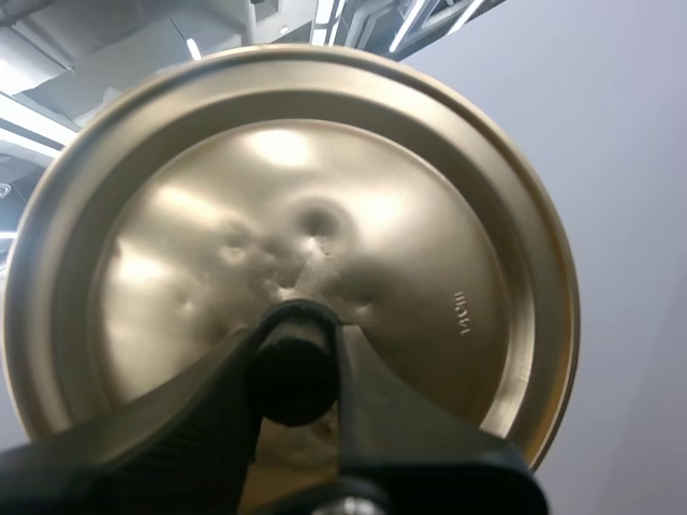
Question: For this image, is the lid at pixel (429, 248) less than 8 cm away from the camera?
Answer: No.

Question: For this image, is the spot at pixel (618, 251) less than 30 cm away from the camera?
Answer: No.

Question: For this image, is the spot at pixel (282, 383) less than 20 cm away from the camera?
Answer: Yes.

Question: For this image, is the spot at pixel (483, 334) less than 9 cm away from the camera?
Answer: No.

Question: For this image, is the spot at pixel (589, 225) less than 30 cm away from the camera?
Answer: No.

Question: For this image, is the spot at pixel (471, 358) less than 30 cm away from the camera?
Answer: Yes.

